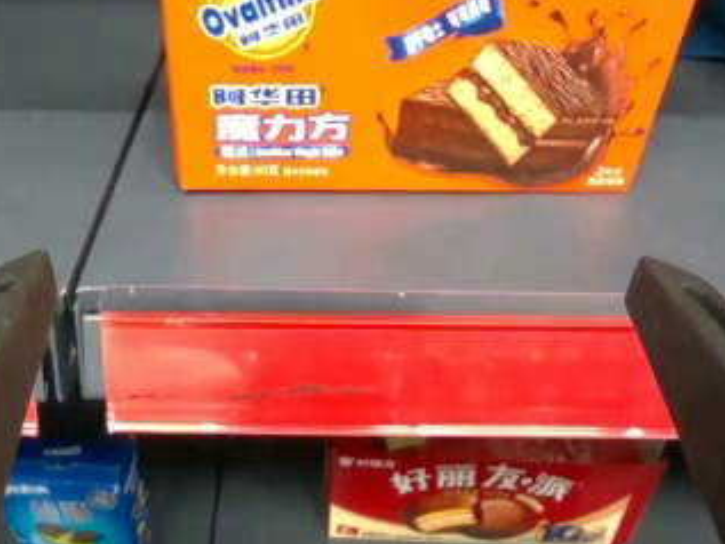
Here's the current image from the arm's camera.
Q: Tell which is farther away: the surface at 218,364 or the surface at 337,213.
A: the surface at 337,213
Q: Is distance camera to the orange wafer box at 424,40 smaller than 20 centimeters?
A: no
Q: How far is the surface at 138,53 from me, looking through this camera in cm?
A: 38.5 centimeters
Q: Kindly provide the distance between the orange wafer box at 424,40 and the surface at 138,53. In cm, please.
A: 19.6 centimeters
